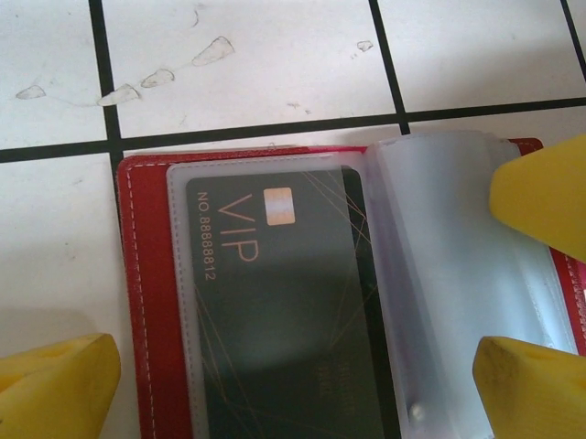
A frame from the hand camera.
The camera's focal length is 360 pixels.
From where this photo was taken, how far away is the spot at pixel 136,358 in cm?
9.5

Looking at this photo, what's the depth of the spot at pixel 281,315 in cm?
10.3

From this vantage point, how far off is the spot at pixel 537,184 in cm?
9.0

Is the gap between the camera and the spot at pixel 206,262 smaller than 20cm?
Yes

